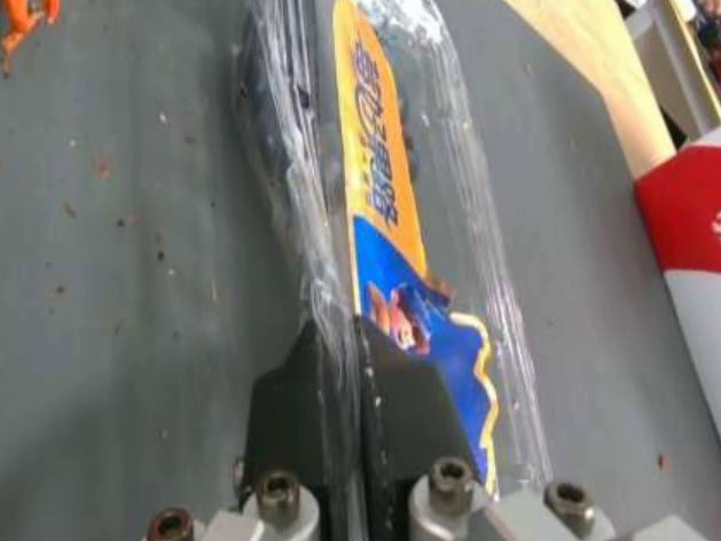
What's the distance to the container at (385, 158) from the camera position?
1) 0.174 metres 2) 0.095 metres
1) 0.174 metres
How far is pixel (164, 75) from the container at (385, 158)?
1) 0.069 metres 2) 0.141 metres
1) 0.069 metres
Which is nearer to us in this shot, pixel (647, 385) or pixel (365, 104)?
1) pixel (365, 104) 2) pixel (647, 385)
1) pixel (365, 104)
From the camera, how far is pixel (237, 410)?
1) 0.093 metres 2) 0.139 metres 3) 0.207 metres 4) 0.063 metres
2) 0.139 metres
